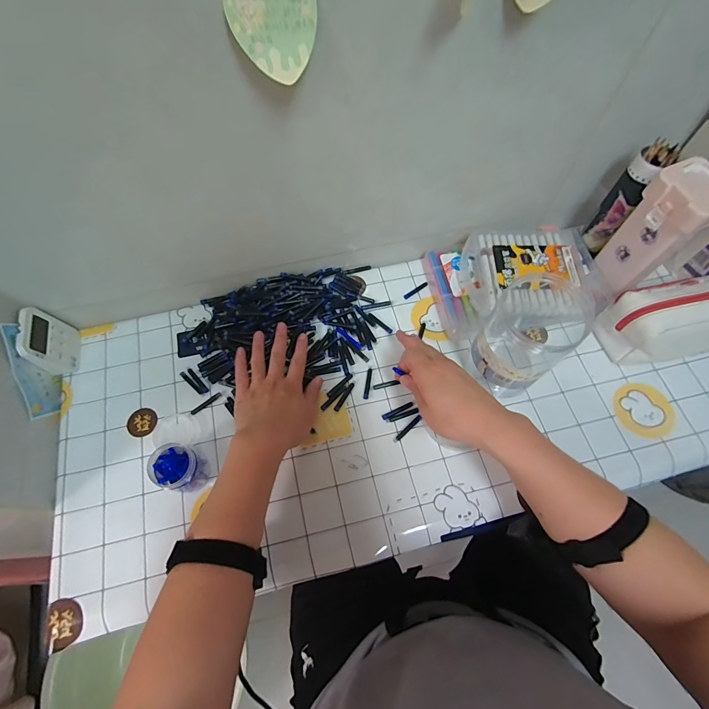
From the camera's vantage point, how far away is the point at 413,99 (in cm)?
41.5

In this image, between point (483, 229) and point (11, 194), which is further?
point (483, 229)

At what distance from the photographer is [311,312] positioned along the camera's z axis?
55.8 cm

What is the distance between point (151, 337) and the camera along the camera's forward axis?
0.556 m

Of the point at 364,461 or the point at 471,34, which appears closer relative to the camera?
the point at 471,34

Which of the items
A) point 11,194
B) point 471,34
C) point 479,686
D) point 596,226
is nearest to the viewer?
point 479,686

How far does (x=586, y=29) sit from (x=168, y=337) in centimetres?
62.2

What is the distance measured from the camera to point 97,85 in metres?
0.369

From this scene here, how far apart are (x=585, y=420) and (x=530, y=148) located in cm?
37.8

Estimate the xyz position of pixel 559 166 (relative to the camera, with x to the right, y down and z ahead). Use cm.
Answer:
(29.4, -26.7, 54.7)

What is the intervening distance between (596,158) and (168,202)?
0.592 metres

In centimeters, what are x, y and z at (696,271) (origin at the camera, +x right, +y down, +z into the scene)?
(53.6, -12.7, 58.5)

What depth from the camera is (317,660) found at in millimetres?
493

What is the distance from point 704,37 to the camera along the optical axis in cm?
43.5

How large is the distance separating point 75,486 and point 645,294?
793 mm

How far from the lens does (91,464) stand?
0.465 metres

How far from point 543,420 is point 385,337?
25.3 centimetres

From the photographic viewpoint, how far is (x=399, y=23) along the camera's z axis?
1.131 feet

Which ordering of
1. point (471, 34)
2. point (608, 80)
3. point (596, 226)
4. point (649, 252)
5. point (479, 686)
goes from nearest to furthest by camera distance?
point (479, 686) → point (471, 34) → point (608, 80) → point (649, 252) → point (596, 226)

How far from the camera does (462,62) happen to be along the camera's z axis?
391 mm

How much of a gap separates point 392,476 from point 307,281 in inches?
12.54

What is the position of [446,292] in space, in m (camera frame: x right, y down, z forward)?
(0.139, -0.091, 0.564)
